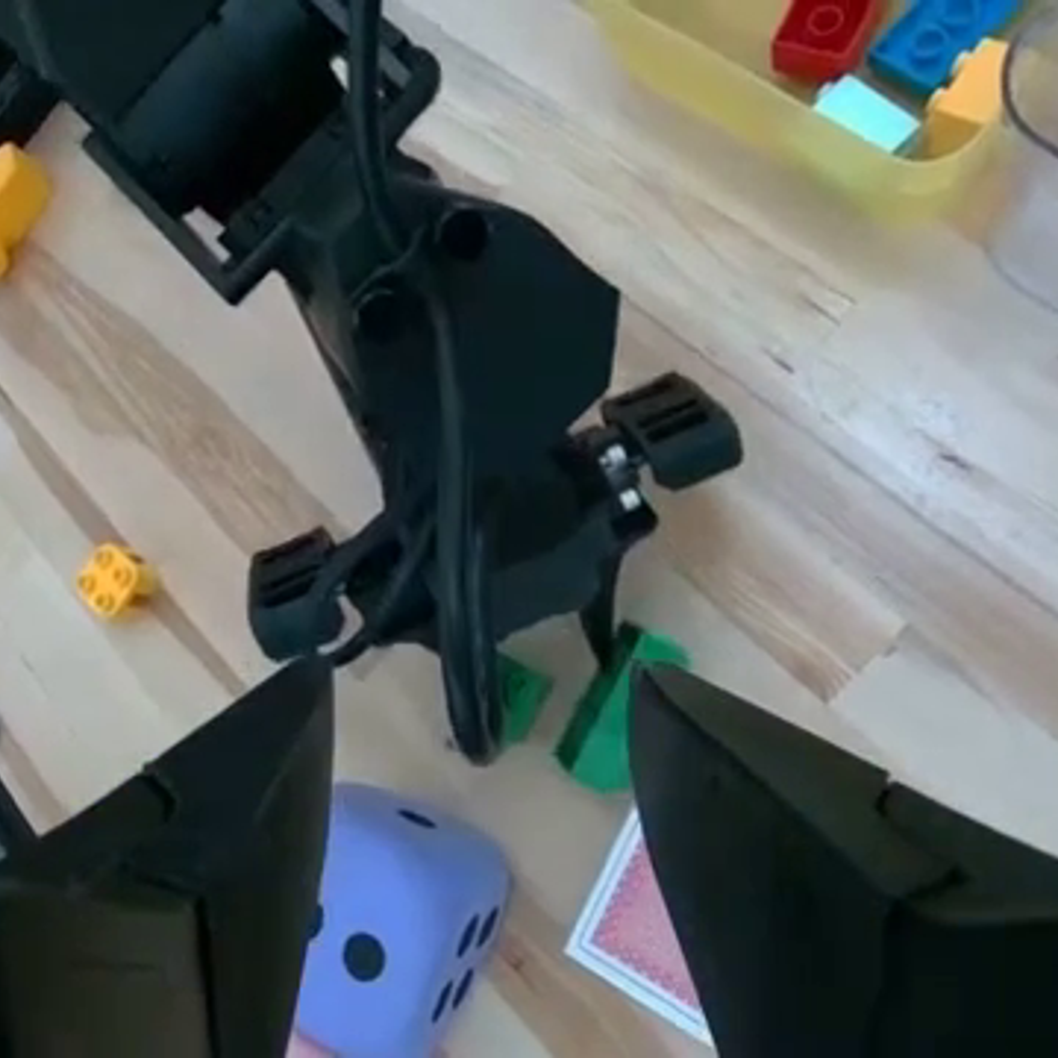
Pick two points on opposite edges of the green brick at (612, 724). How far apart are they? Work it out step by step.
Real size ≈ 6.5 cm
Edge pixels: (584, 785), (655, 637)
Apparent size = sqrt((655 - 584)^2 + (785 - 637)^2) = 164 px
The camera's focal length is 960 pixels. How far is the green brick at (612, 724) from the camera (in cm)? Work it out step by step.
Depth = focal length * real size / apparent size = 960 * 6.5 / 164 = 38.0 cm
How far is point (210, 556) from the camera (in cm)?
48.8
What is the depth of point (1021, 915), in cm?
5.1
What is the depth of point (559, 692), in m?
0.41
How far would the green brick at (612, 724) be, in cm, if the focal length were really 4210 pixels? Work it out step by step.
Depth = focal length * real size / apparent size = 4210 * 6.5 / 164 = 166.9 cm
